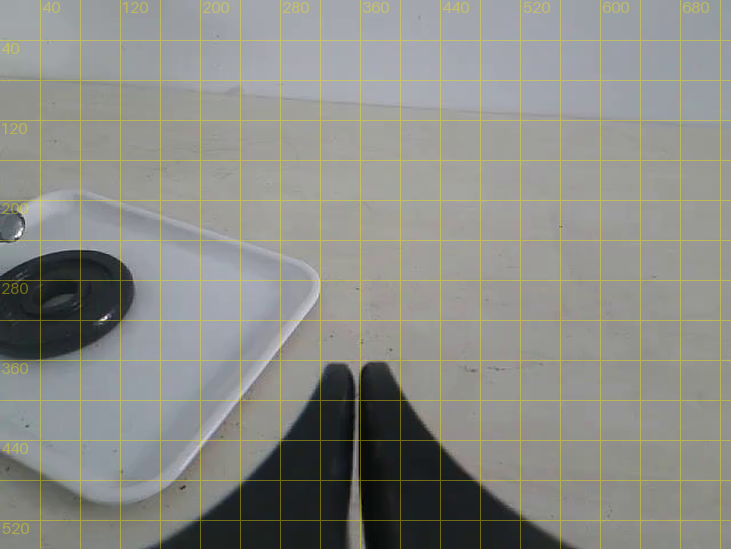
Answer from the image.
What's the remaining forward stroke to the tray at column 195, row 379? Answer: Approx. 7.3 inches
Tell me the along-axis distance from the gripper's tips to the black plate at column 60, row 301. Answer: Approx. 9.4 inches
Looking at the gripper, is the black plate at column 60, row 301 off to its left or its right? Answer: Left
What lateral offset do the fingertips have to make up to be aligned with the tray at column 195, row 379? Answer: Left: 3.8 inches
